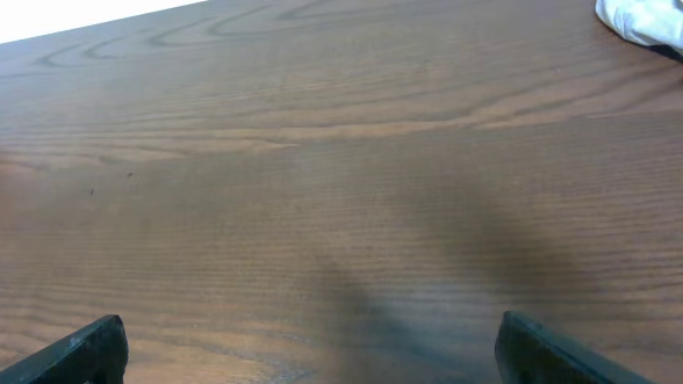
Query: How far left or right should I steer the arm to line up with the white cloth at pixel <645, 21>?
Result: 25.1 cm right
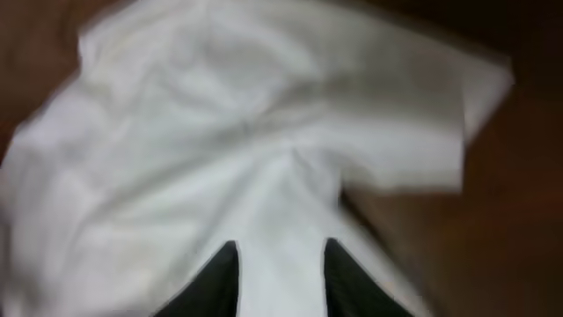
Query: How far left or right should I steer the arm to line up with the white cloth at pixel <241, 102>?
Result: 3.0 cm left
